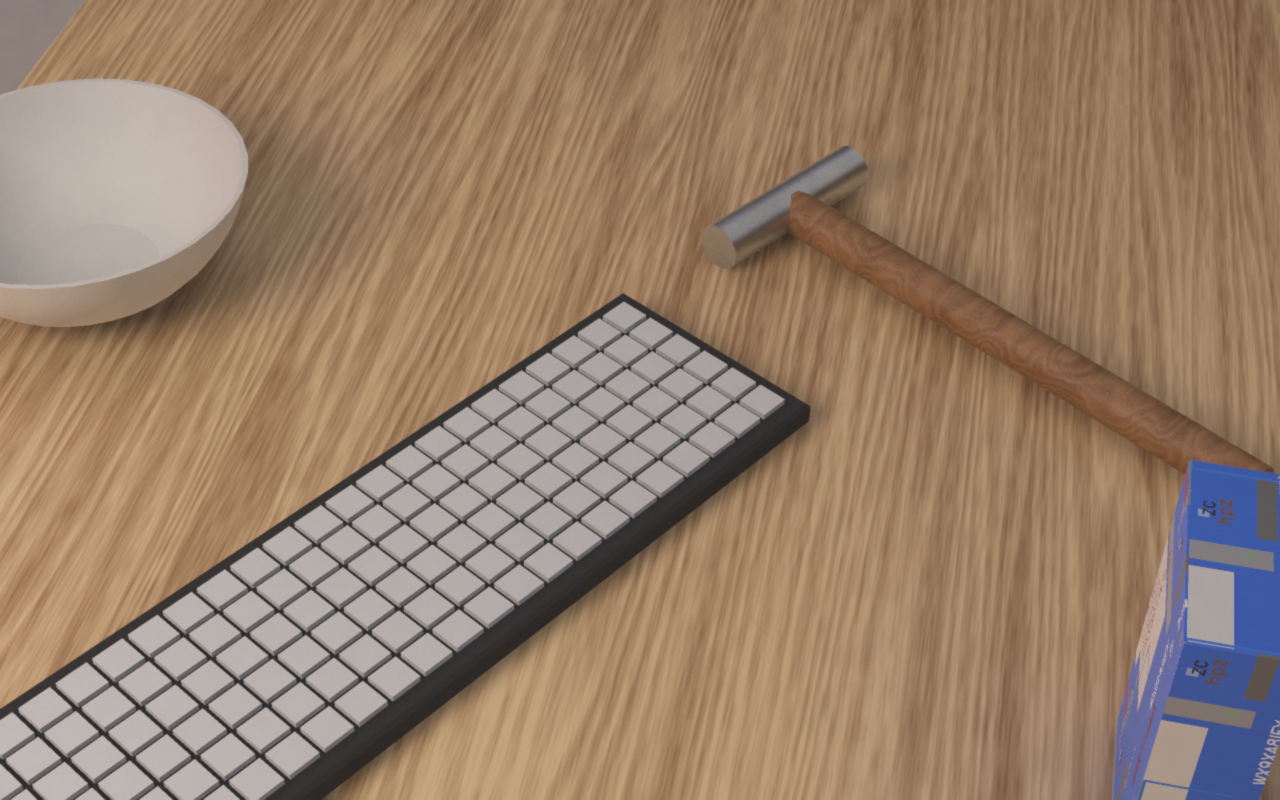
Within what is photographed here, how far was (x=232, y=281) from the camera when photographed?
1.09 meters

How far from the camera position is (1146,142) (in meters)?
1.20

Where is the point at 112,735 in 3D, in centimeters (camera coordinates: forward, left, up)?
(84.4, 22.3, -14.2)

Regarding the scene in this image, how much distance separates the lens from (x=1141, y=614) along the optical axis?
3.030ft

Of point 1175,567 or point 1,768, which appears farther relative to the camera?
point 1,768

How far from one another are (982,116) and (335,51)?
1.336 ft

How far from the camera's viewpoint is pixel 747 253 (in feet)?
3.61

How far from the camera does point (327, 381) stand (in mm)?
1035

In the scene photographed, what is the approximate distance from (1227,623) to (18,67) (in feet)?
7.19

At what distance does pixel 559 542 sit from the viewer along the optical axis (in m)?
0.93

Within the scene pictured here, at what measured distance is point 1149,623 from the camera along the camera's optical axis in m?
0.81

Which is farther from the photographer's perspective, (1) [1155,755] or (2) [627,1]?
(2) [627,1]

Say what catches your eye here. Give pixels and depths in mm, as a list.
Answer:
- keyboard [402, 576]: 912 mm

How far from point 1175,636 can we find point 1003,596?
208mm

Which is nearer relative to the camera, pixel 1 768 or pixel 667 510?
pixel 1 768

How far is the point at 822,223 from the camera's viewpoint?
110.2 cm

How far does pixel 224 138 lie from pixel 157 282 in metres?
0.12

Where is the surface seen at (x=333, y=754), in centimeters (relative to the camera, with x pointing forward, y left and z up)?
(84.1, 12.9, -14.9)
